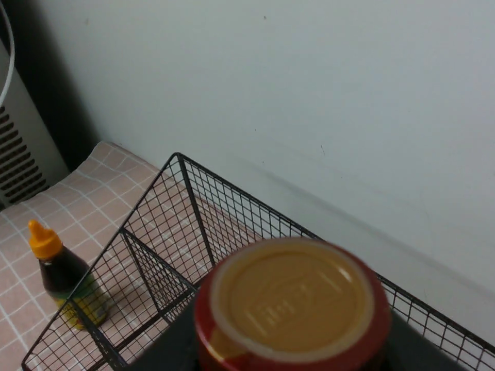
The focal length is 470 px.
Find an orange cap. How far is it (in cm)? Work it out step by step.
Position in the image: (44, 241)
Opposite edges: (31, 220), (52, 256)
Size in the image = √((52 - 31)² + (256 - 220)²) = 42 px
True size ≈ 4.7 cm
Distance from the camera = focal length × true size / size in the image = 470 × 4.7 / 42 = 52.6 cm
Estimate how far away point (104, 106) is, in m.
0.842
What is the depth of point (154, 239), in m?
0.746
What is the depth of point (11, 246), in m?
0.754
